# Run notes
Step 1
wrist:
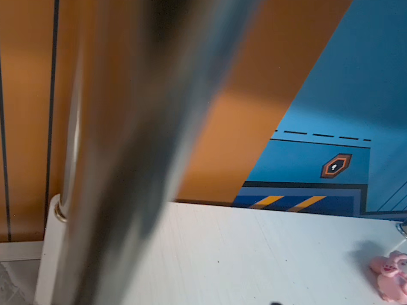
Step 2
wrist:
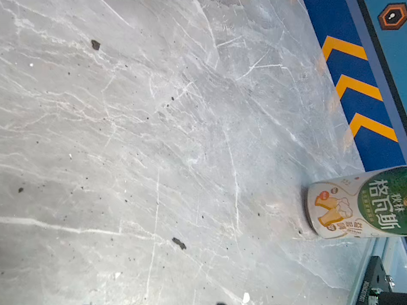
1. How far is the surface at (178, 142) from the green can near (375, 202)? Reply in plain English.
Roughly 21.7 cm.
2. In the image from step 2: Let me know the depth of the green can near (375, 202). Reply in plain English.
The camera is 32.0 cm from the green can near (375, 202).
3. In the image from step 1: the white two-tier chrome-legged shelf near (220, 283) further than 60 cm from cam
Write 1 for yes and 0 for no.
0
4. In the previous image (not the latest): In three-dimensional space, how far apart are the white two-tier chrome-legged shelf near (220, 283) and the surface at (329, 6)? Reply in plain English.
Roughly 24.4 cm in a straight line.
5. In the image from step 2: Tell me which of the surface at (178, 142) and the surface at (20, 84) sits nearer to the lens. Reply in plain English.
Going with the surface at (20, 84).
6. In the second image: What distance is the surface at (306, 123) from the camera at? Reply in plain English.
44.6 cm or so.
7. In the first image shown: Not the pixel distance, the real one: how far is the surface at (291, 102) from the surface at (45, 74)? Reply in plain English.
Around 24.3 cm, point to point.
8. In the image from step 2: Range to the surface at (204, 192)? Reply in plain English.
Estimated at 23.7 cm.
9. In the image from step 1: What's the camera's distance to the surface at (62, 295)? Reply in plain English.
Around 8.5 cm.
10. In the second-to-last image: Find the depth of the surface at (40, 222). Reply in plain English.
Estimated at 30.0 cm.
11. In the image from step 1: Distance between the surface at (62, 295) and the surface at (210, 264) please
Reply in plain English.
I get 20.7 cm.
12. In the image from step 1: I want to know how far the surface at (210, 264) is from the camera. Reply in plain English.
27.8 cm or so.
